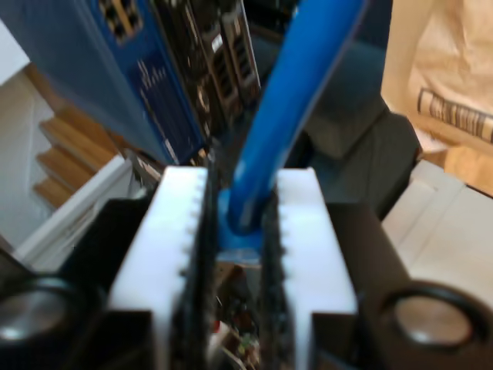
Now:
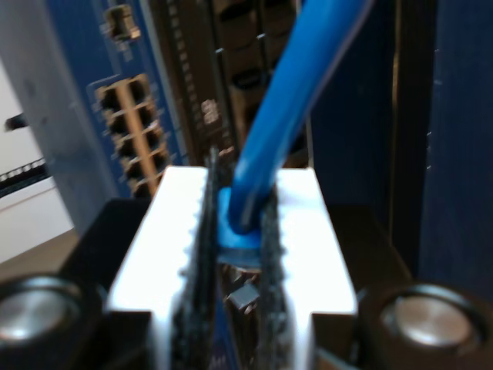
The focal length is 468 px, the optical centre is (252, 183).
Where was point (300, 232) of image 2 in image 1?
moved
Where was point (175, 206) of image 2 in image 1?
moved
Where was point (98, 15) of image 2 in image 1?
out of view
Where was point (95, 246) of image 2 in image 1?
on the gripper
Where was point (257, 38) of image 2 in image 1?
out of view
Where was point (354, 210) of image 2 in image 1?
on the gripper
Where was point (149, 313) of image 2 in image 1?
on the gripper
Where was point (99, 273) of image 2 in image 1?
on the gripper
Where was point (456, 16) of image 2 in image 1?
out of view
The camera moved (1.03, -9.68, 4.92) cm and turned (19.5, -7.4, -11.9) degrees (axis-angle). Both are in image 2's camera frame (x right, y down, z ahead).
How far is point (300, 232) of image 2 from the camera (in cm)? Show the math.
Match in image 1: it moved, so can't triangulate
Depth by eye ≈ 8.2 cm
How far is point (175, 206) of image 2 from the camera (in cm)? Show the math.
Match in image 1: it moved, so can't triangulate
Depth by eye ≈ 8.8 cm
